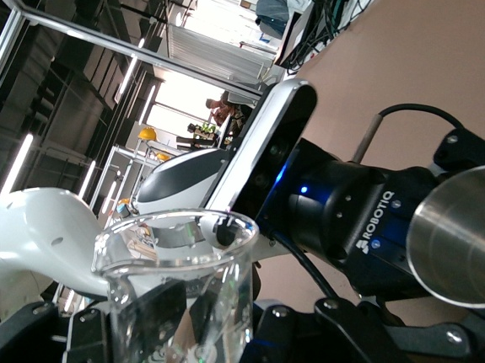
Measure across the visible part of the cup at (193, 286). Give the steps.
Actual size: about 4.6 cm
Edges: (109, 286), (251, 286)
Size in the image = 251 - 109 = 142 px
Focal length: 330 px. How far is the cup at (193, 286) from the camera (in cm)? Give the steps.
Distance from the camera = focal length * actual size / size in the image = 330 * 4.6 / 142 = 10.7 cm
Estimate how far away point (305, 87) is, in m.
0.22
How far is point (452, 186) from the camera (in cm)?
12.3
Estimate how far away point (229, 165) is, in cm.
23.6
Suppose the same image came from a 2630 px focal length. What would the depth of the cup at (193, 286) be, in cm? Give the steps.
Distance from the camera = focal length * actual size / size in the image = 2630 * 4.6 / 142 = 85.2 cm
